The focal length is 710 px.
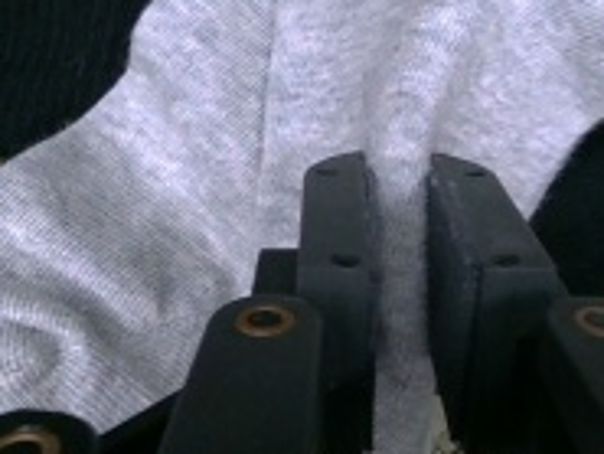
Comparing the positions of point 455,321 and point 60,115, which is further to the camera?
point 60,115

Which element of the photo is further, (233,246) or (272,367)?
(233,246)

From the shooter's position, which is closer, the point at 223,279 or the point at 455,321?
the point at 455,321

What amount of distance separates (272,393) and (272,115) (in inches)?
2.16

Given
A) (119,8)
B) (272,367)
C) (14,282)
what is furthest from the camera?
(119,8)

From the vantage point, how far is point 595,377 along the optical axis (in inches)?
2.52

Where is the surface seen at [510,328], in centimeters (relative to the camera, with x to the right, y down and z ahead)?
(2.4, 1.2, 8.0)

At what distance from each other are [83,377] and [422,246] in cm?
5.2

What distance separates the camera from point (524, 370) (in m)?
0.081

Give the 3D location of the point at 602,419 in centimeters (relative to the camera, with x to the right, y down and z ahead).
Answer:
(2.6, 1.7, 6.0)

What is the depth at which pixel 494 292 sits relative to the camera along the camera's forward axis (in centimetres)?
7.9

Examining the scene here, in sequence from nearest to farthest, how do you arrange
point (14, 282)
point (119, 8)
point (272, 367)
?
point (272, 367)
point (14, 282)
point (119, 8)

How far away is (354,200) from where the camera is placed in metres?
0.096

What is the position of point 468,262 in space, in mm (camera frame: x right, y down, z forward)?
(20, 4, 82)

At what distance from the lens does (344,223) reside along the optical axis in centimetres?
9.1

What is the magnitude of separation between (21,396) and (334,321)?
1.94 inches

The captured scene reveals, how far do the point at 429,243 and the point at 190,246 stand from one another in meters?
0.036

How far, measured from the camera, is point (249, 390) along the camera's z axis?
0.065 meters

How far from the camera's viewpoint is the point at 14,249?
0.109 m

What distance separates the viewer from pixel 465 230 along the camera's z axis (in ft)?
0.286

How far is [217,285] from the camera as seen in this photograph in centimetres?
10.9

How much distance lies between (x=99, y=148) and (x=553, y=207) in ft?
0.258
